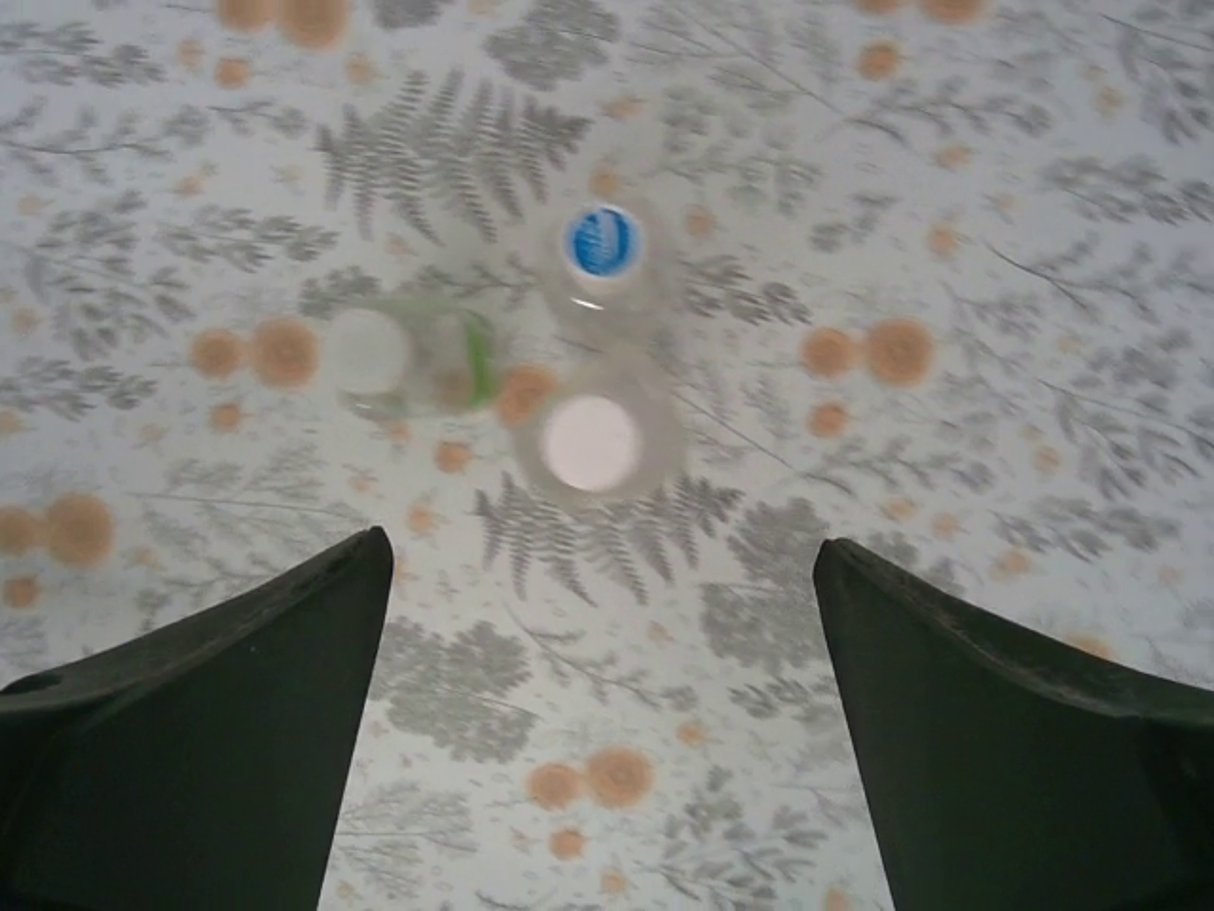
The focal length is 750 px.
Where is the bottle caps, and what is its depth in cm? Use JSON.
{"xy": [592, 443], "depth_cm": 22.4}
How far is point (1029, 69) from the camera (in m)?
0.414
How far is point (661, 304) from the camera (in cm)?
43.1
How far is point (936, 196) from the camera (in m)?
0.421
